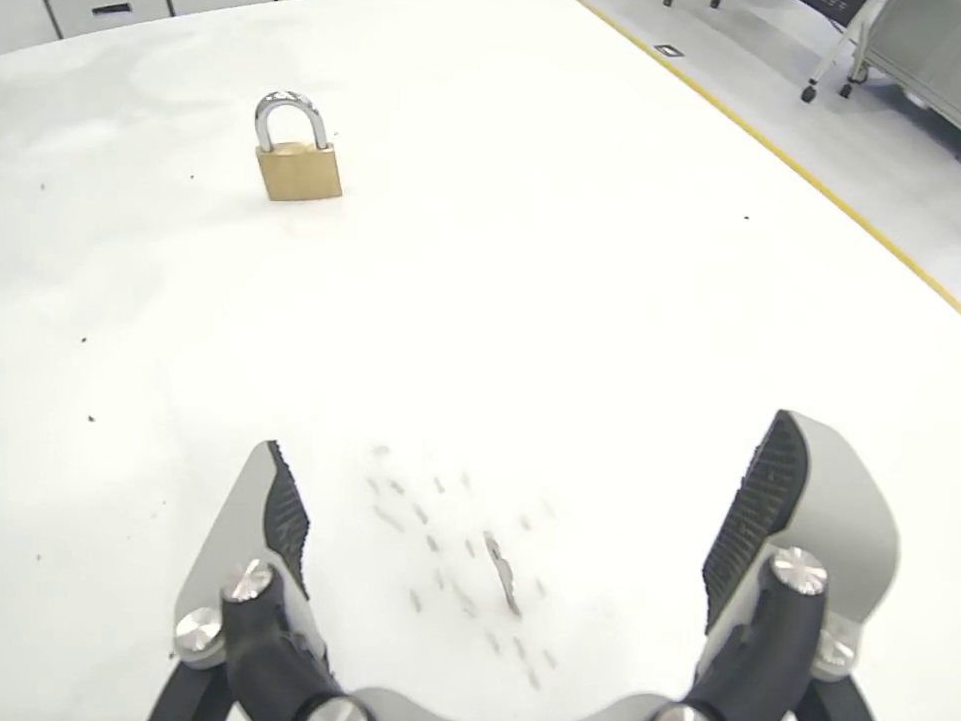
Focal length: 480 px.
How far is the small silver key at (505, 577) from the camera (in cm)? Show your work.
Physical span ≈ 3.5 cm
Edges: (489, 533), (520, 614)
Span in pixels = √((520 - 489)² + (614 - 533)²) = 87 px
Depth = focal length × physical span / span in pixels = 480 × 3.5 / 87 = 19.3 cm
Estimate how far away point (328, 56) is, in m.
0.39
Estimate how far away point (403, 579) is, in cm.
19.5
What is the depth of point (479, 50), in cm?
42.9
